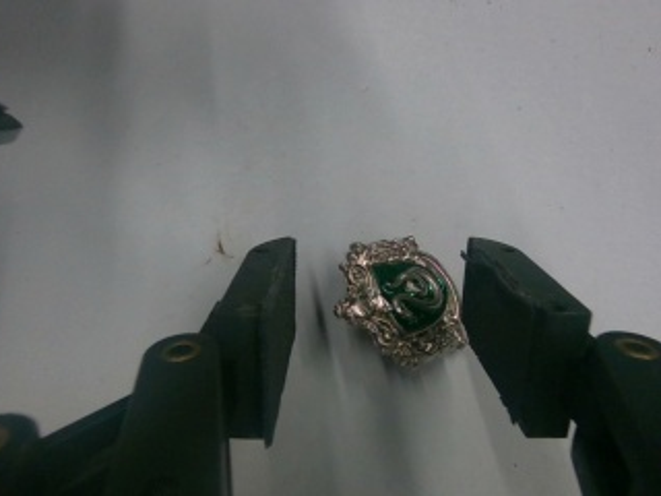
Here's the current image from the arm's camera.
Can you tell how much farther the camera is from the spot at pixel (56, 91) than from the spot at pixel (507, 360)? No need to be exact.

about 2 inches

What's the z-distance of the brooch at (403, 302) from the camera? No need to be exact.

about 4 inches

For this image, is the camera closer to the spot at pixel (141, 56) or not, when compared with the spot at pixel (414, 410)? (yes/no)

no

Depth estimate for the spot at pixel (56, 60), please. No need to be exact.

about 6 inches

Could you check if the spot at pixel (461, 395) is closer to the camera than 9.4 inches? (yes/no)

yes

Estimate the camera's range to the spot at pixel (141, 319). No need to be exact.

about 4 inches

